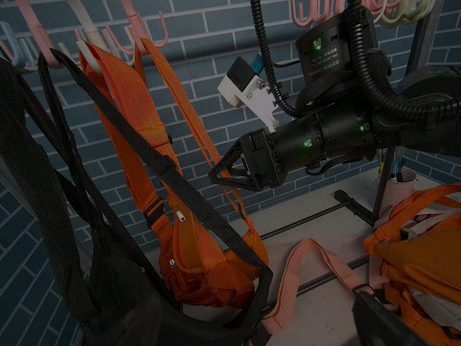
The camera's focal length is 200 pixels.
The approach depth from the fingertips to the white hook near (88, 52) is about 7 inches.
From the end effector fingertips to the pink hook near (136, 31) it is 12 inches.
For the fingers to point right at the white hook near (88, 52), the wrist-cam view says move up.
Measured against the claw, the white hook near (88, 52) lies left.
